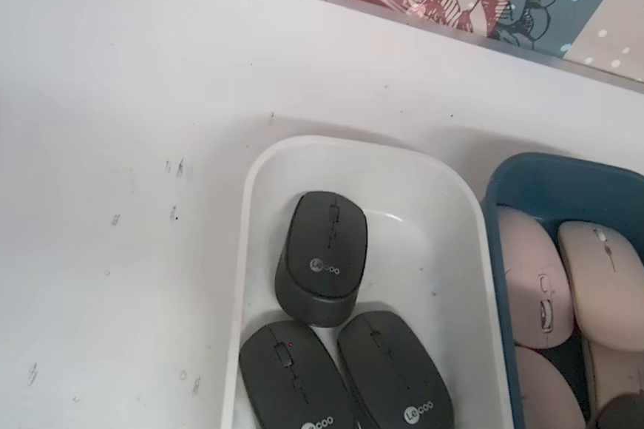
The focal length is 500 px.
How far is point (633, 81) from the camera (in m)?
0.56
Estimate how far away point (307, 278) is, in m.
0.33
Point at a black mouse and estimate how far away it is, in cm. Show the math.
Pixel: (302, 402)
Edge pixels: (257, 420), (347, 393)
Apparent size = √((347 - 257)² + (420 - 393)²) = 94 px
Actual size ≈ 5.6 cm
Depth = focal length · actual size / apparent size = 500 · 5.6 / 94 = 29.8 cm
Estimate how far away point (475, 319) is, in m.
0.32
